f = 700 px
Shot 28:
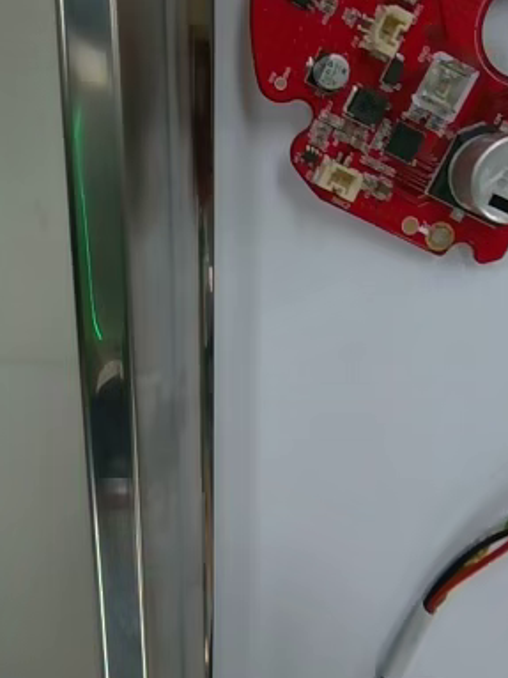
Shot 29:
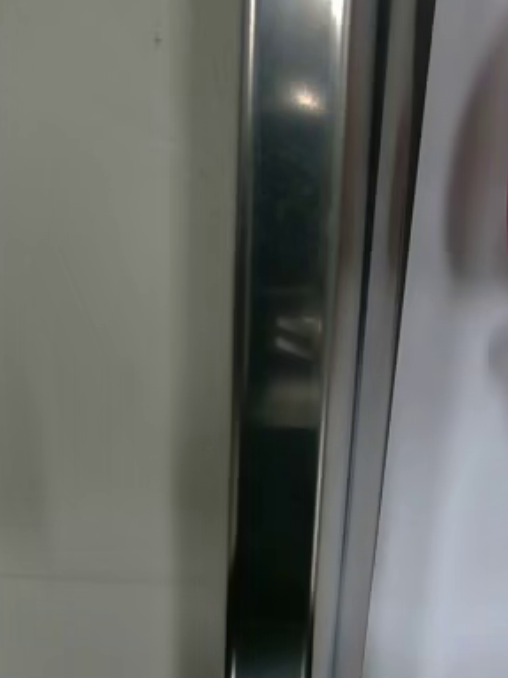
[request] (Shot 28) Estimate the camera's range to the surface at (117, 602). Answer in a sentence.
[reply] The camera depth at the surface at (117, 602) is 15 cm.
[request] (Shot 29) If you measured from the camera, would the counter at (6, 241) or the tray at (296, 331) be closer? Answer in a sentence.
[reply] Looking at the counter at (6, 241) and the tray at (296, 331), what sits nearer the lens is the tray.
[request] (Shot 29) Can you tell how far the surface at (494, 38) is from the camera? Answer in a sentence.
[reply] The z-distance from the camera to the surface at (494, 38) is 10 cm.
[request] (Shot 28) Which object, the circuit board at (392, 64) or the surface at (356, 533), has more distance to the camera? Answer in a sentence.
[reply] For the circuit board at (392, 64) versus the surface at (356, 533), the deeper object is the surface at (356, 533).
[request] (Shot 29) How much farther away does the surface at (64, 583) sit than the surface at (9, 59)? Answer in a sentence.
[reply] The depth of the surface at (64, 583) minus the depth of the surface at (9, 59) comes out to 2 cm.
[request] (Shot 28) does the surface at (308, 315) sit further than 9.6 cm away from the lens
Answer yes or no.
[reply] yes
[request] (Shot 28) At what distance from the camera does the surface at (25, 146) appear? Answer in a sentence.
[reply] The estimated depth of the surface at (25, 146) from the camera is 16 cm.
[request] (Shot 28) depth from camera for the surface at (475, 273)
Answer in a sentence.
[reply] The depth of the surface at (475, 273) is 16 cm.
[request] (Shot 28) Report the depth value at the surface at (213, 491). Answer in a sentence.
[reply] Measured from the camera, the surface at (213, 491) is 18 cm away.
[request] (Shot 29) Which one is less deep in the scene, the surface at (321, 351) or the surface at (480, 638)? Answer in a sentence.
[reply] Looking at the surface at (321, 351) and the surface at (480, 638), the camera sits closer to the surface at (321, 351).
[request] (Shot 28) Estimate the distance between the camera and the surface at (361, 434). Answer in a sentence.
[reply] The surface at (361, 434) has a depth from the camera of 17 cm.
